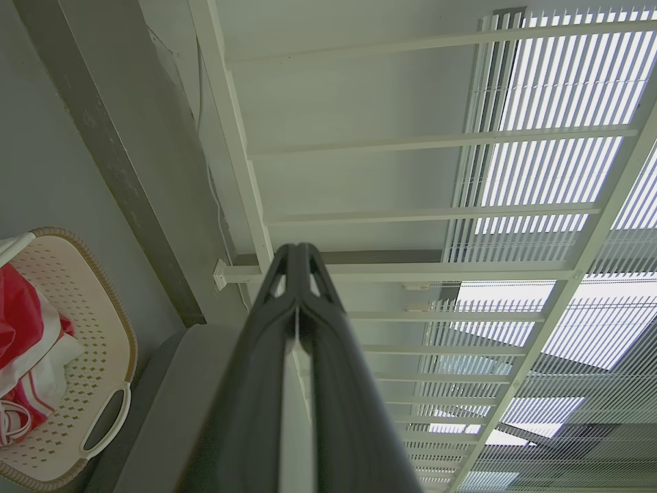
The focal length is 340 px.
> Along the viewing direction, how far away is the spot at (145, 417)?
58.2 centimetres.
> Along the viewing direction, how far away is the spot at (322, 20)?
77.2 centimetres.
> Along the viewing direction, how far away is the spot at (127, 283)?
68.3 centimetres.
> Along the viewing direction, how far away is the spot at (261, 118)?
94.9 centimetres.
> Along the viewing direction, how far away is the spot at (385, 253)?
126.4 centimetres.
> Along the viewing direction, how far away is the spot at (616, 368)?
153.5 centimetres.
